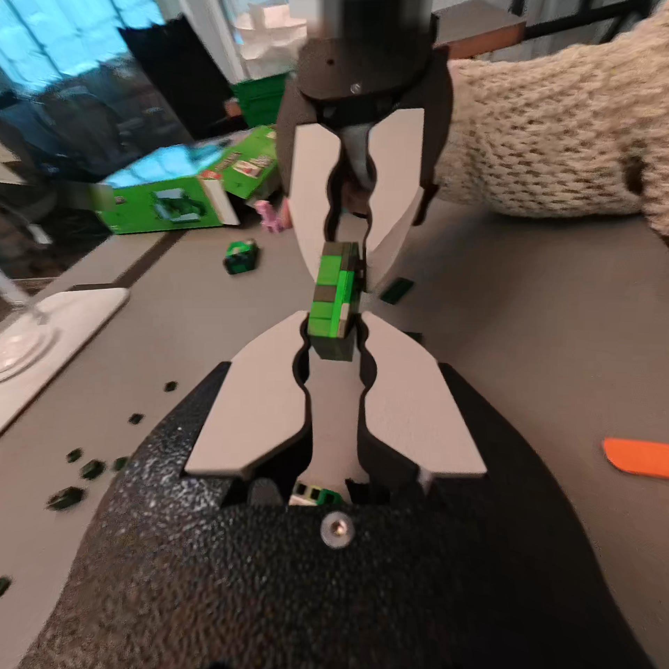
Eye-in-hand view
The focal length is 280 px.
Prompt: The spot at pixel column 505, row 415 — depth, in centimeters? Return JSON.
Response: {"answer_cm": 16.7}

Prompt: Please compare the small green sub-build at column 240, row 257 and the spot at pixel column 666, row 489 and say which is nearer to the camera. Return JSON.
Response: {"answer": "spot at pixel column 666, row 489"}

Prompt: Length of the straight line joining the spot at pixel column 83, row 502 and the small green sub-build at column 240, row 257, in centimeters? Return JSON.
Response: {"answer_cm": 25.6}

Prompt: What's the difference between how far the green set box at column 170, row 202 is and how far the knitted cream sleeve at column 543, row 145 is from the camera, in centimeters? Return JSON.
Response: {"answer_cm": 20.7}

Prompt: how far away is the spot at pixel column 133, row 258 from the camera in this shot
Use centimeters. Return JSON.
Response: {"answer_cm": 44.4}

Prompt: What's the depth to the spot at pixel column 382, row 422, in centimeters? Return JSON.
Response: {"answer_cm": 7.4}

